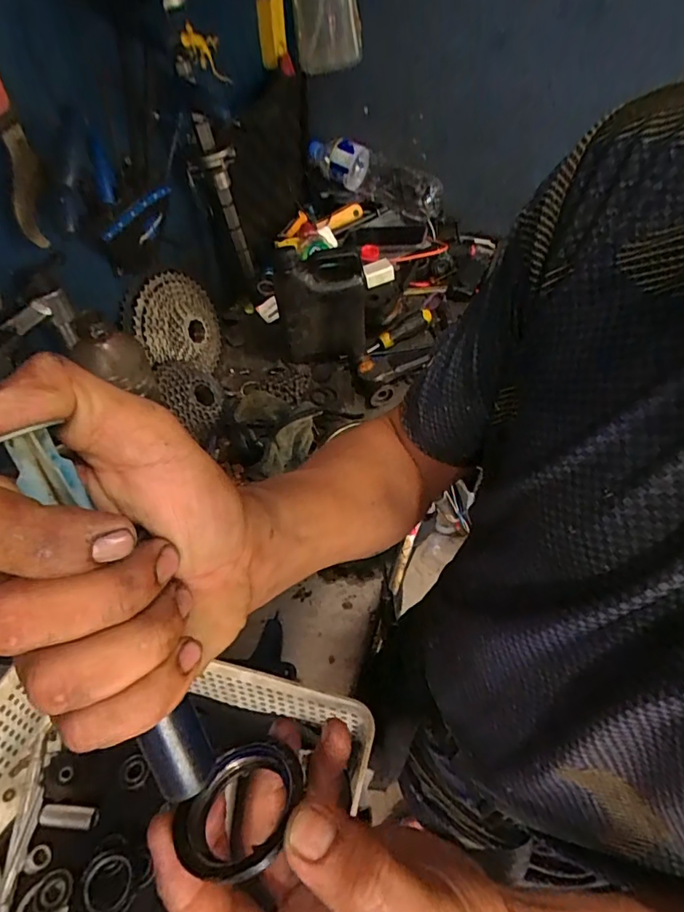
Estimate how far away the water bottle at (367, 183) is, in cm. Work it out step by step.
Edges: (308, 147), (441, 208)
Actual size ≈ 28.2 cm
Apparent size = √((441 − 308)² + (208 − 147)²) = 146 px
Focal length ≈ 500 px
Distance = focal length × actual size ÷ apparent size = 500 × 28.2 ÷ 146 = 96.6 cm
